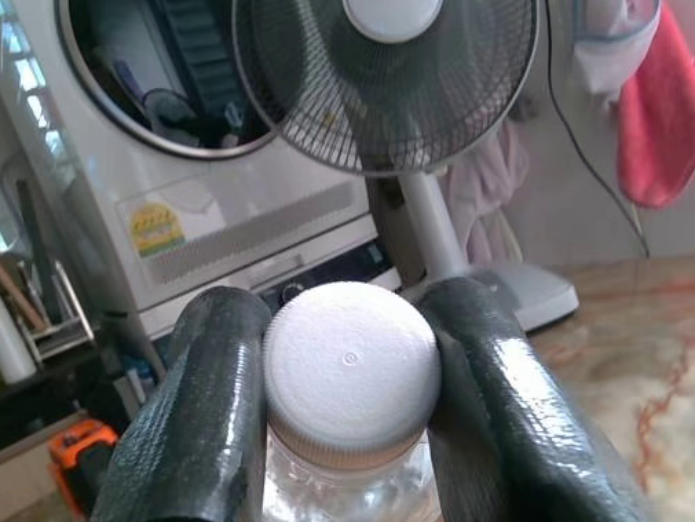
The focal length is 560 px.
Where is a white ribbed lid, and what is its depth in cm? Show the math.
Pixel: (351, 356)
Endpoints: (352, 283), (352, 467)
Apparent span = 467 - 283 = 184 px
Physical span ≈ 2.9 cm
Depth = focal length · physical span / apparent span = 560 · 2.9 / 184 = 8.8 cm
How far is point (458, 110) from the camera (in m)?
0.621
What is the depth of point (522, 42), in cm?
60.5
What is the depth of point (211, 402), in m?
0.066
